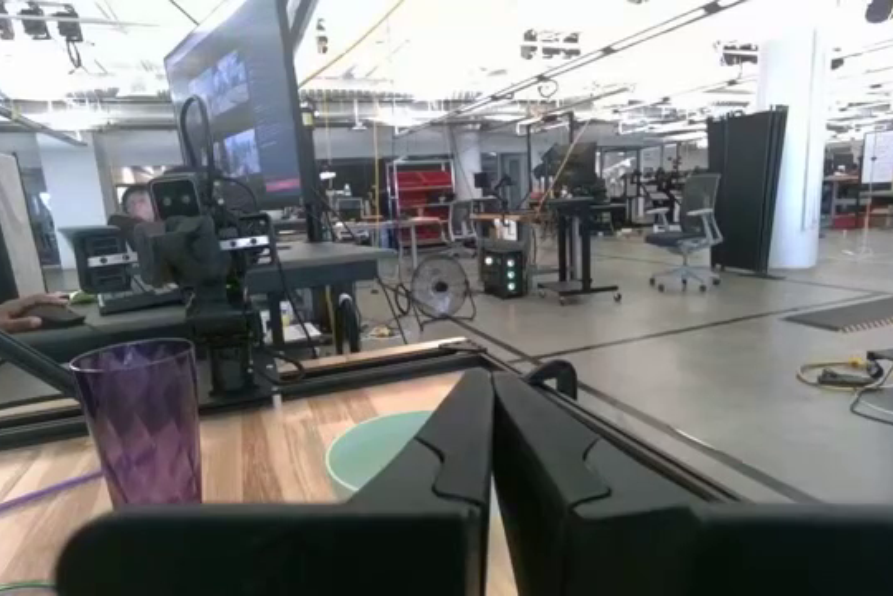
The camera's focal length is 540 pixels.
To grasp the purple faceted cup @ [134, 378], the jaws have to slide left.
In the pointing direction, the distance still to close between the jaws and the purple faceted cup @ [134, 378] is 253 mm.
